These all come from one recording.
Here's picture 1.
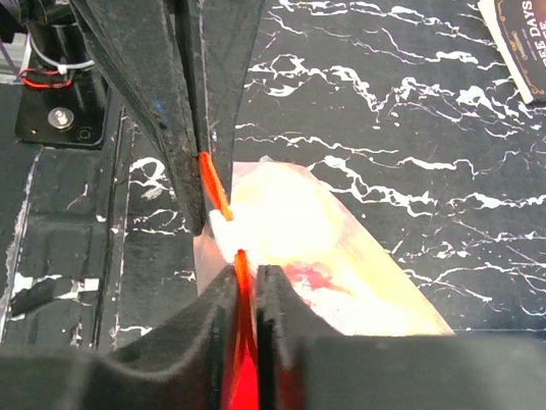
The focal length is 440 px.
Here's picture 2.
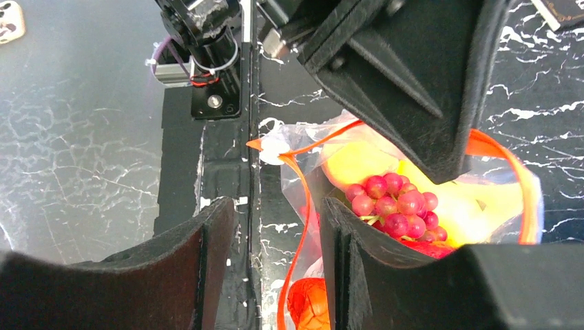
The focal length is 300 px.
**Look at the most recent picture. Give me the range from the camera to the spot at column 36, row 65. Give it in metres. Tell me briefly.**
Depth: 0.463 m.

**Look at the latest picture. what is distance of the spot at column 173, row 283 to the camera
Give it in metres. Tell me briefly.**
Maybe 0.071 m.

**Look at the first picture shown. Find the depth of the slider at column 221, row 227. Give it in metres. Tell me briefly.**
0.130 m.

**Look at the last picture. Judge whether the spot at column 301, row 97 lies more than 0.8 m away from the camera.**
no

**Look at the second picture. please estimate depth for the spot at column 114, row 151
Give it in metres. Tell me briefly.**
Looks like 0.405 m.

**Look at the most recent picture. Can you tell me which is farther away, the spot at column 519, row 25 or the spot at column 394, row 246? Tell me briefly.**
I'd go with the spot at column 519, row 25.

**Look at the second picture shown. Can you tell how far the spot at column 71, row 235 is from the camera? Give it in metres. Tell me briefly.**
Around 0.373 m.

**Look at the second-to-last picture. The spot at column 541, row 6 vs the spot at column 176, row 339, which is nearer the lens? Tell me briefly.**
The closer one is the spot at column 176, row 339.

